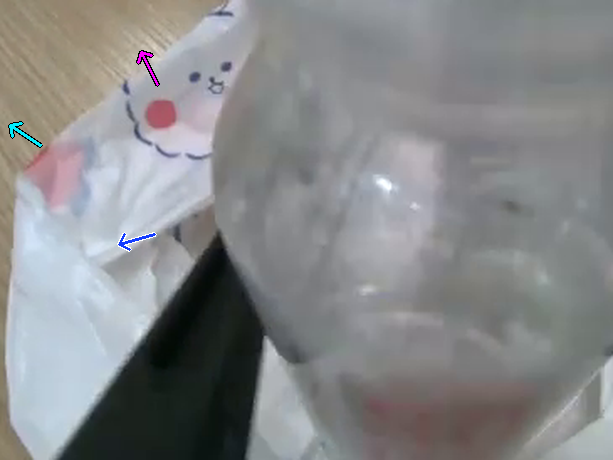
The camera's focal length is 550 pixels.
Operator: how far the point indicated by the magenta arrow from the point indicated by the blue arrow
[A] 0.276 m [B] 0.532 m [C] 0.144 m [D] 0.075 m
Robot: C
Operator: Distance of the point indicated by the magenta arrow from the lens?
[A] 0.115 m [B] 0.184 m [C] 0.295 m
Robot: C
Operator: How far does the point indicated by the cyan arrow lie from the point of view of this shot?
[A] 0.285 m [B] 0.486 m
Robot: A
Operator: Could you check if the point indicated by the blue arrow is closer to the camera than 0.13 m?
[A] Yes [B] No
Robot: B
